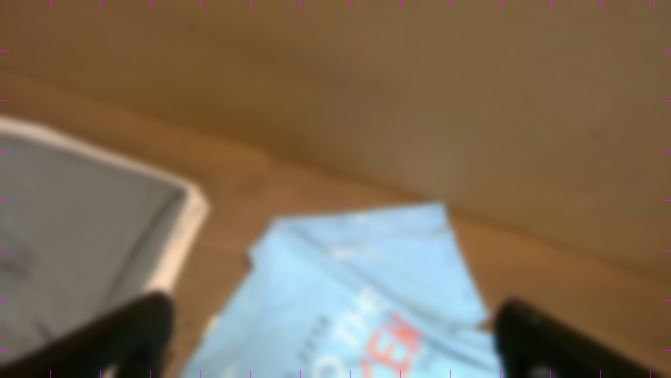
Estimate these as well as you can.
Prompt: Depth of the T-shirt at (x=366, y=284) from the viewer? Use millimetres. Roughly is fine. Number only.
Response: 459

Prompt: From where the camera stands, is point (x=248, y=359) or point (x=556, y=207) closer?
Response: point (x=248, y=359)

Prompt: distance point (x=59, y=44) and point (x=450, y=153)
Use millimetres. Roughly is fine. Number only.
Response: 493

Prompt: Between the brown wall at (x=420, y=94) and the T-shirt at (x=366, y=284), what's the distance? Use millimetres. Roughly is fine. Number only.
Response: 253

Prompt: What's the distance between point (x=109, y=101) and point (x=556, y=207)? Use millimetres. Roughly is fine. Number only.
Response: 664

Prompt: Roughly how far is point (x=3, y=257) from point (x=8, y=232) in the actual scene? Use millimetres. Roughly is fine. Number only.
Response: 25

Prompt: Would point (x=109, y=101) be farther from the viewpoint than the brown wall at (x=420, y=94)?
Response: Yes

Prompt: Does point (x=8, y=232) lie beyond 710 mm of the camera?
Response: No

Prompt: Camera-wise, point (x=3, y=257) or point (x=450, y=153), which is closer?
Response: point (x=3, y=257)

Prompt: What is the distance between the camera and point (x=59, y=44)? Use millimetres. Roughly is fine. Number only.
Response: 401

